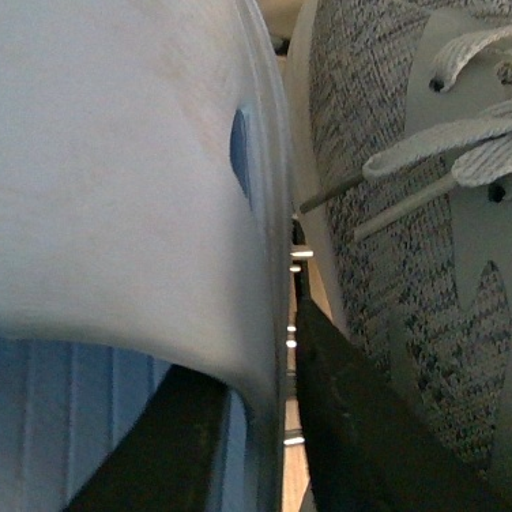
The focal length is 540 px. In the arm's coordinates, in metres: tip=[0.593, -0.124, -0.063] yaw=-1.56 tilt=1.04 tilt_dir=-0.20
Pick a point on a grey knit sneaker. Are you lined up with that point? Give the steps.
Grey knit sneaker: pixel (426, 199)
Where the gripper would land if lowered vertically: (264, 313)
Error right in the picture ~ 0.023 m
Error up in the picture ~ 0.019 m
Picture right, in the arm's axes = (cos(yaw), sin(yaw)) = (cos(-1.56), sin(-1.56)) = (0.011, -1.000)
Picture up, in the arm's axes = (-sin(yaw), cos(yaw)) = (1.000, 0.011)
Move = error right * picture right + error up * picture up = 0.023 * (0.011, -1.000) + 0.019 * (1.000, 0.011) = (0.019, -0.023) m
New position = tip + move = (0.593, -0.124) + (0.019, -0.023) = (0.612, -0.147) m
Length of the move = sqrt(0.019**2 + (-0.023)**2) = 0.030 m
Lined up (within 0.02 m)? 0.030 >= 0.02, so no
